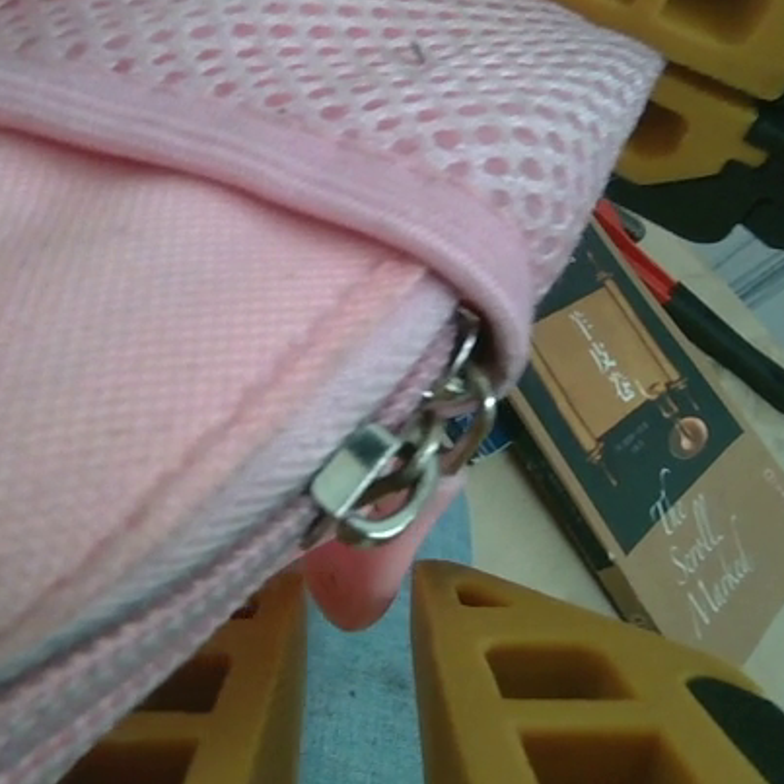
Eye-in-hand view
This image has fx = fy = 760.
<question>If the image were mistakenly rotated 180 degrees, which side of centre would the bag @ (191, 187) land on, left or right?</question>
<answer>Right</answer>
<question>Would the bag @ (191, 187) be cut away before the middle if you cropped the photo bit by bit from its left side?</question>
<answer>Yes</answer>
